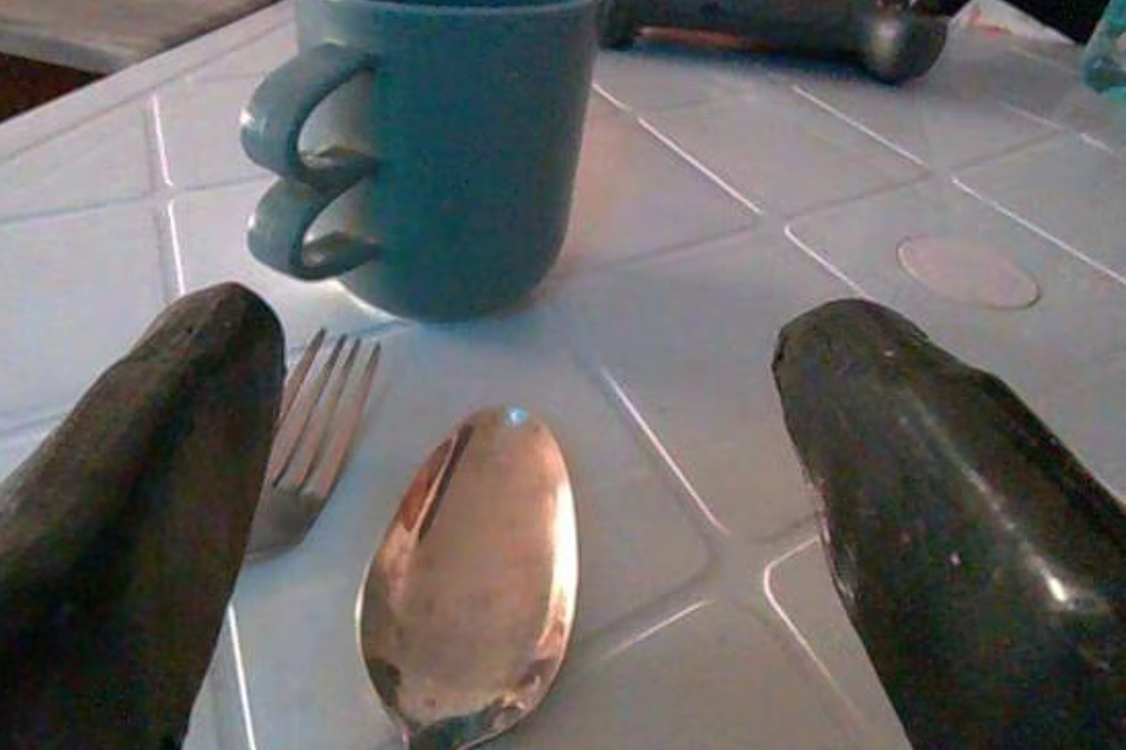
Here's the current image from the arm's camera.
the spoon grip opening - 4.1 centimetres.
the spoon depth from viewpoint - 15.9 centimetres.
